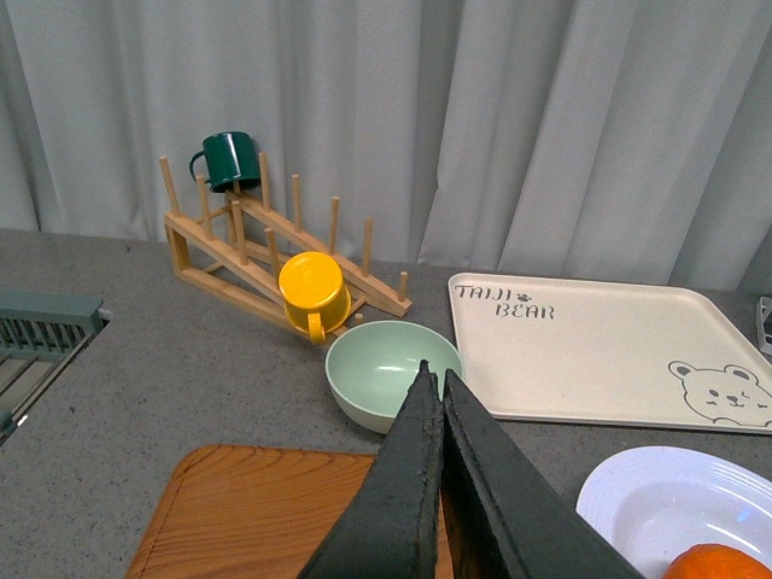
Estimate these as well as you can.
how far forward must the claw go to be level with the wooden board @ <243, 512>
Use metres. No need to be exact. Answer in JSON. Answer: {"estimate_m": 0.16}
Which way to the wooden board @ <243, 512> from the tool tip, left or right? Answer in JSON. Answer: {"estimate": "left"}
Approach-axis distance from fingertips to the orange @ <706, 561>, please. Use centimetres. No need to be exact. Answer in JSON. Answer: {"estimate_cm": 11}
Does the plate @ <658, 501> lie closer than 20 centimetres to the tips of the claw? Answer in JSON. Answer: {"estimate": false}
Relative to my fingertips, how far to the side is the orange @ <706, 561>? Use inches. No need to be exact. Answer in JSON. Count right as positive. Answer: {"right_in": 8}
